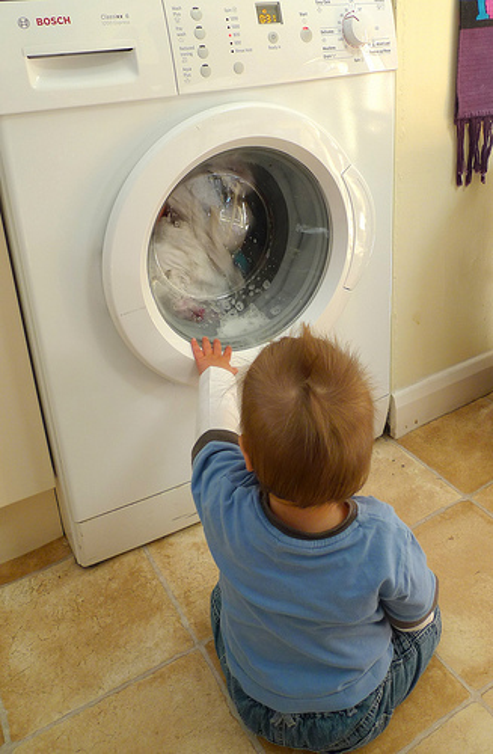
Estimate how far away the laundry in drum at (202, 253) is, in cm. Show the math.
Edges: (211, 171), (189, 320)
Real size ≈ 25.2 cm
Size in pixels = √((211 - 189)² + (320 - 171)²) = 151 px
Focal length ≈ 660 px
Depth = focal length · real size / size in pixels = 660 · 25.2 / 151 = 110.1 cm
